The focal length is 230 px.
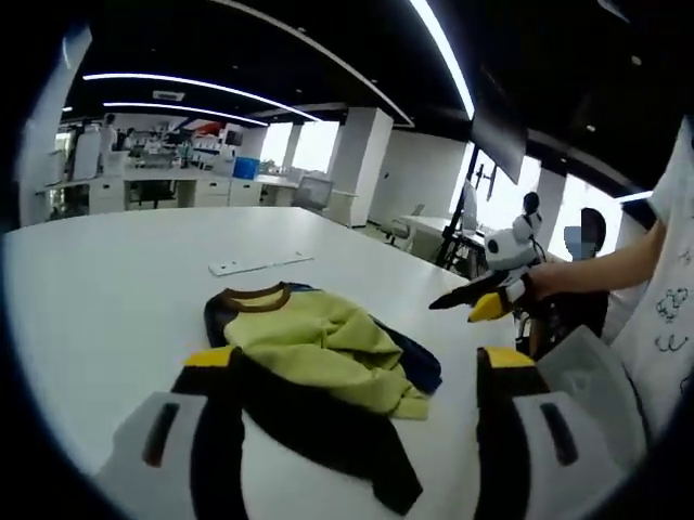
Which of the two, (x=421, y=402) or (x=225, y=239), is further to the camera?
(x=225, y=239)

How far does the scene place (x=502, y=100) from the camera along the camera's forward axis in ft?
2.378

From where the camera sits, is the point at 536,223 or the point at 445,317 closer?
the point at 536,223

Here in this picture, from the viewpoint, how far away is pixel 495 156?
2.630 feet

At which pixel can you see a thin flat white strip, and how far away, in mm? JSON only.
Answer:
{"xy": [258, 262], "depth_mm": 515}

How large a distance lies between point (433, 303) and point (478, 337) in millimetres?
184

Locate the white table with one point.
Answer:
[98,282]

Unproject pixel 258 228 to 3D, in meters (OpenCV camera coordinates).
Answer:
(-0.351, -0.090, 0.760)

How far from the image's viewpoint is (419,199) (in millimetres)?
4988

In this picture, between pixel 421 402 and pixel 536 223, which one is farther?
pixel 536 223

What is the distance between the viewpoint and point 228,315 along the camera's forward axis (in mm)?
303

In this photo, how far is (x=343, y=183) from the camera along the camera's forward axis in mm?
4506

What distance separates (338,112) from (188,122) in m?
4.272

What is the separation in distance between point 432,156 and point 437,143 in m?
0.360

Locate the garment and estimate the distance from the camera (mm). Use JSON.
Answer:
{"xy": [315, 363], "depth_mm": 231}

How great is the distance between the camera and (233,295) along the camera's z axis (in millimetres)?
348

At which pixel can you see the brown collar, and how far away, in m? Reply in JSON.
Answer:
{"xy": [255, 296], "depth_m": 0.379}

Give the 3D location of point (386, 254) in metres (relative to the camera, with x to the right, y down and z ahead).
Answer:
(0.113, 0.003, 0.872)

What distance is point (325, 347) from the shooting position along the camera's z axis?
0.273m

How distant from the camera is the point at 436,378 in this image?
0.932 ft

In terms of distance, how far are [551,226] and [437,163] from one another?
114.79 inches
